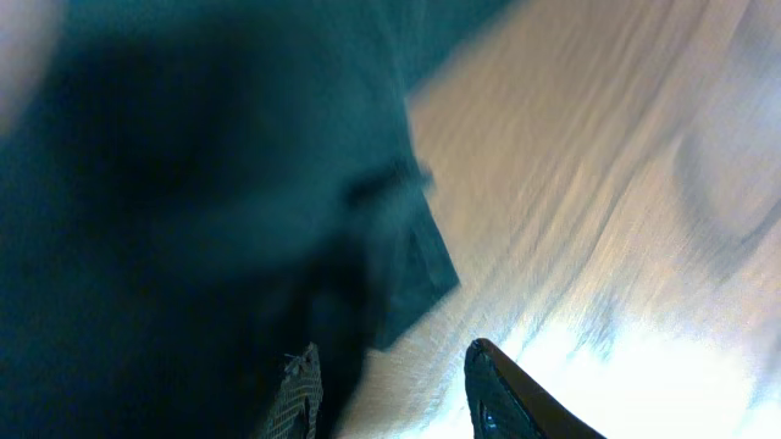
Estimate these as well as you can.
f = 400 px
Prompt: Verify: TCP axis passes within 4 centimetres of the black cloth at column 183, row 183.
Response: no

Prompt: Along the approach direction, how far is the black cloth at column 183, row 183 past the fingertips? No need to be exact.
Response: 7 centimetres

